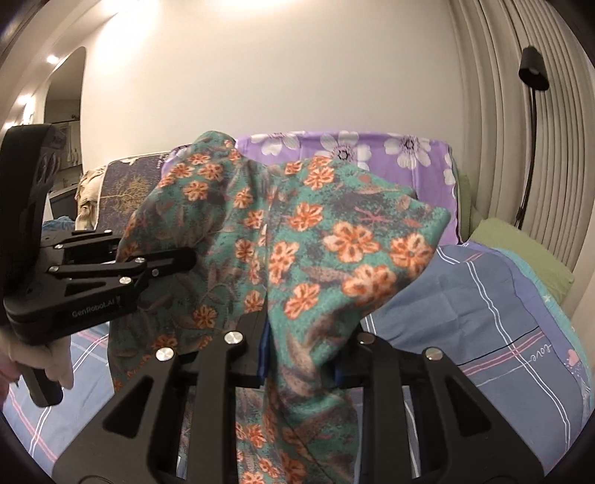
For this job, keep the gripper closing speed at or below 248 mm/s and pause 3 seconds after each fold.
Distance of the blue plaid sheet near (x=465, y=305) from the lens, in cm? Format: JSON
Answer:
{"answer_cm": 41.7}
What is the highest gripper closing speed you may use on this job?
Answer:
The highest gripper closing speed I may use is 248 mm/s.
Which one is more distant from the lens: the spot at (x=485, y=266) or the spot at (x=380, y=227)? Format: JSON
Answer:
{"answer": "spot at (x=485, y=266)"}
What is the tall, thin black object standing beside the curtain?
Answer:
A floor lamp
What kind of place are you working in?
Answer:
I am in a bedroom, working over a bed.
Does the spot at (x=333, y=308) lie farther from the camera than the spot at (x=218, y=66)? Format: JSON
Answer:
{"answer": false}
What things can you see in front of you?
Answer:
I can see a patterned green cloth held up by black grippers, a bed with blue bedding, a purple floral cloth, a green pillow, a black lamp and a curtain.
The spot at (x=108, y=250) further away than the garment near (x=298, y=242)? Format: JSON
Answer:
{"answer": true}
